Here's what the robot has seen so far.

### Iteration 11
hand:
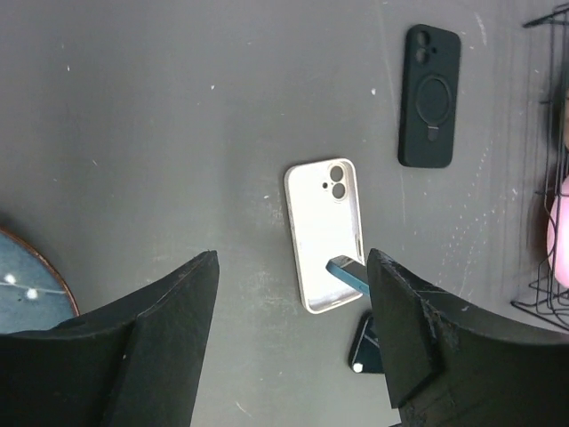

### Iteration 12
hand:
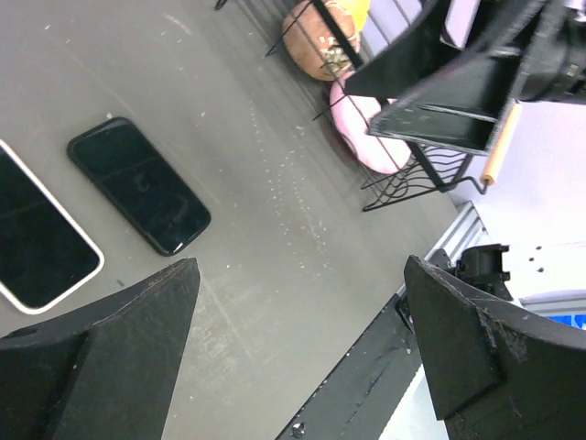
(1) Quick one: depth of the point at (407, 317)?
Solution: About 58.6 cm.
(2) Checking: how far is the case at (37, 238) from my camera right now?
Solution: It's roughly 30.6 cm from the lens.
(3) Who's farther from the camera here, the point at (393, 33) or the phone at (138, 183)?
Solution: The point at (393, 33).
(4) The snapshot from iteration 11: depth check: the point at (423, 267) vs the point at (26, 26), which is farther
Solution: The point at (423, 267), by depth.
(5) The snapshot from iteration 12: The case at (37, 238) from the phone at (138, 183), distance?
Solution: Looks like 10.6 cm.
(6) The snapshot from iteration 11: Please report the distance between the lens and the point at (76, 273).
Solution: It's roughly 26.9 cm from the lens.
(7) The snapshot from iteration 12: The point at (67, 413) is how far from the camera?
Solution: I'd say 6.9 cm.
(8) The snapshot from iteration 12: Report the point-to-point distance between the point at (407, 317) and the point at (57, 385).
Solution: About 58.2 cm, straight-line.
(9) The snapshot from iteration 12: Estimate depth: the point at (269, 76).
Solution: The camera is 55.5 cm from the point at (269, 76).
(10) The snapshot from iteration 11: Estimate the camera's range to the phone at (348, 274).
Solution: About 25.3 cm from the camera.
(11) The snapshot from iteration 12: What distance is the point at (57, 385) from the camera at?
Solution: It's roughly 6.5 cm from the lens.
